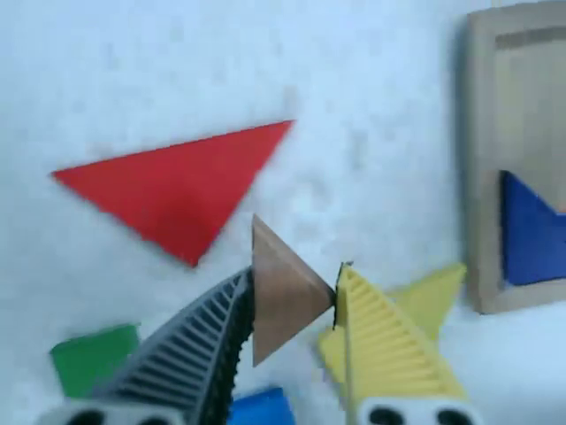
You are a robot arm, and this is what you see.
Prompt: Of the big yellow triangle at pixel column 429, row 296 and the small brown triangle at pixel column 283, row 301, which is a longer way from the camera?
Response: the big yellow triangle

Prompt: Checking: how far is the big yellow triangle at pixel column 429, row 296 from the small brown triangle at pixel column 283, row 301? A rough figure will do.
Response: about 83 millimeters

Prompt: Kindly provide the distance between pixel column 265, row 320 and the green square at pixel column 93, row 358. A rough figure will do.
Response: about 102 millimeters

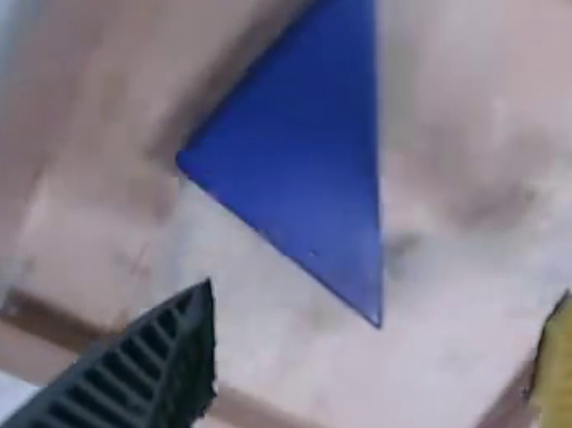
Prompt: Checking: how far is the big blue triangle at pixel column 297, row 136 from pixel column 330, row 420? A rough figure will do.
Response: about 63 millimeters

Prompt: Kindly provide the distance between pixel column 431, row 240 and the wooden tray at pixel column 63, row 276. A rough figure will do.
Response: about 72 millimeters

